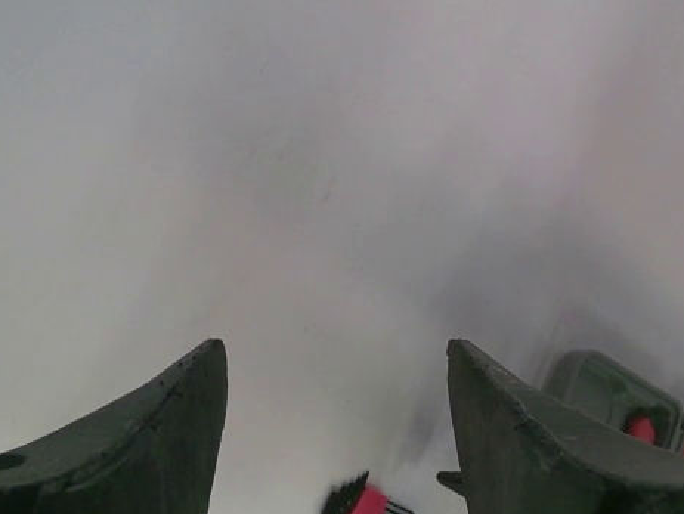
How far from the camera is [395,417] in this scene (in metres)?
0.351

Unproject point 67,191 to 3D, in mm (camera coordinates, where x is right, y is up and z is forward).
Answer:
(-132, 31, 277)

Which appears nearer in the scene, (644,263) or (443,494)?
(443,494)

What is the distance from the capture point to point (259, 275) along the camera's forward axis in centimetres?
31.6

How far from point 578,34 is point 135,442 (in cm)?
43.1

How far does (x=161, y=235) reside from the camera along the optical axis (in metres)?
0.295

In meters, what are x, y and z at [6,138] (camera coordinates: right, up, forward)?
(-0.155, 0.055, 0.267)

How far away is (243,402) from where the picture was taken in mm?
312

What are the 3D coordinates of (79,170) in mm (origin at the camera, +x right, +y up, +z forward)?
(-127, 42, 280)

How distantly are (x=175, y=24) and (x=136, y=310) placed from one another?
0.148 meters

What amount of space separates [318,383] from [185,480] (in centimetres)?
22.4

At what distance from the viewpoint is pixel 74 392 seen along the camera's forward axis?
0.908 ft

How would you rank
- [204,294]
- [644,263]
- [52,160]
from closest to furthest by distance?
[52,160] < [204,294] < [644,263]

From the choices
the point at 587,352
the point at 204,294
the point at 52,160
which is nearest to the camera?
the point at 52,160

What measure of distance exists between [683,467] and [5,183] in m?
0.286

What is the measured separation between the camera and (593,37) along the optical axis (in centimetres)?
42.2

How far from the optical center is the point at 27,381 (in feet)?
0.880

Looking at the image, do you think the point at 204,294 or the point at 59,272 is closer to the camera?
the point at 59,272

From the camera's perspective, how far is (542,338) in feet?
1.315

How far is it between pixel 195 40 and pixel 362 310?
17.4 centimetres

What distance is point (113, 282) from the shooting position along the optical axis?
0.935 feet

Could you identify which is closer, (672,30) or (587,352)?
(587,352)
